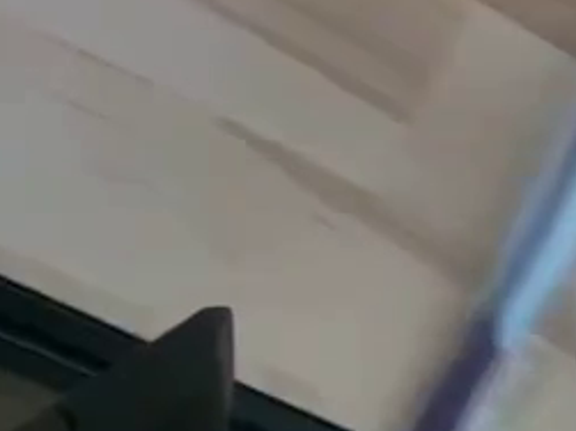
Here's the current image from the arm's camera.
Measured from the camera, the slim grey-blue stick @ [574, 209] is 5.9 in away.
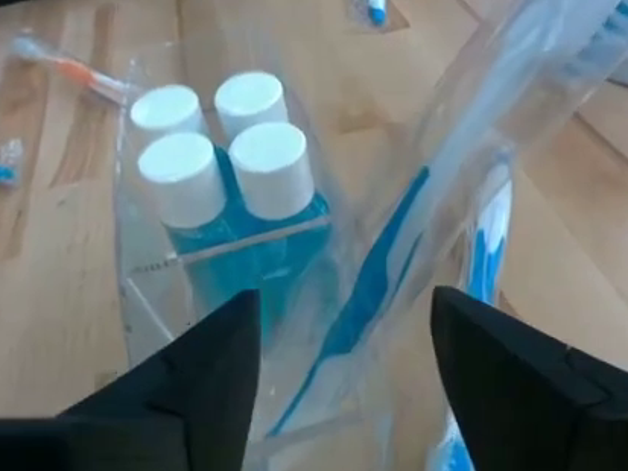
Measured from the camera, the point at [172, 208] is 5.7 in away.
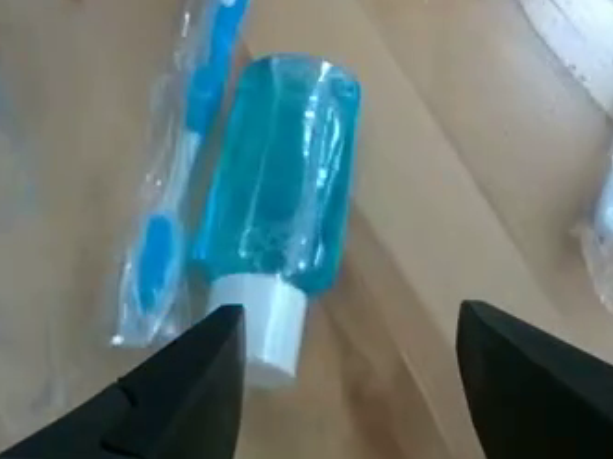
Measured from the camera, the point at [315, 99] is 6.4 in away.
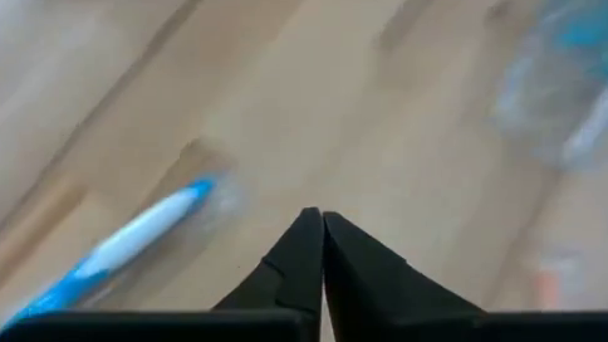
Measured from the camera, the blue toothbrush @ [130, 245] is 7.1 in away.
